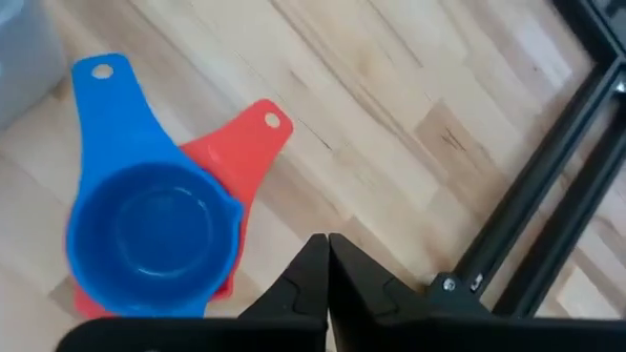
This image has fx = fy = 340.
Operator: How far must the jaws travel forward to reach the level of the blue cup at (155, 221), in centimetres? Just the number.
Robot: 9.6
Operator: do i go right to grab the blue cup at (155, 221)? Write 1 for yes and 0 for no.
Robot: 0
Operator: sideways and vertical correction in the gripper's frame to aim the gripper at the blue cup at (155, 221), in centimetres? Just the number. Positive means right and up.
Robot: (-9.6, -3.6)
